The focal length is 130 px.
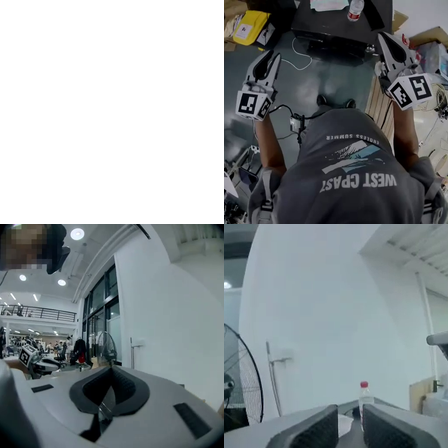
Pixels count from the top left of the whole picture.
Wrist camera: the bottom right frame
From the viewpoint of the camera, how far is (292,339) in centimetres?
101.3

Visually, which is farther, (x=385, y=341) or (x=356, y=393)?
(x=385, y=341)

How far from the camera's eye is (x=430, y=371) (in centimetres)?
155.6

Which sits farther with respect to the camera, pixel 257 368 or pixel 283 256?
pixel 283 256

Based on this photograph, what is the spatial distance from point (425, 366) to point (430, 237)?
184.4 cm

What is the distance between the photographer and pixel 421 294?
1.735 metres

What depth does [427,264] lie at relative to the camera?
1778 millimetres

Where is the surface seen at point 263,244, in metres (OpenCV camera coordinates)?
(-0.719, -0.893, 1.026)

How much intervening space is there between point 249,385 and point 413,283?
2.372m

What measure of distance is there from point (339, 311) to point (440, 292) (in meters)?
2.570

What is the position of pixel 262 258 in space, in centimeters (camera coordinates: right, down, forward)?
(-68.3, -71.3, 101.1)

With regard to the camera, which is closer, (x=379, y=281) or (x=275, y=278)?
(x=275, y=278)

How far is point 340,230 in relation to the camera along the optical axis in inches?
53.40

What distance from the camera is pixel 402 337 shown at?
1.425m

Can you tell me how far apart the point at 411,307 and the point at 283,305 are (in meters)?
1.607

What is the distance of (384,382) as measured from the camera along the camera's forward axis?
4.069 feet

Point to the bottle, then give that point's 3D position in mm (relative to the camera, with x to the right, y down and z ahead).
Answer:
[364,395], at (115, 248, 481)

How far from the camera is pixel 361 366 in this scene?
1.175m
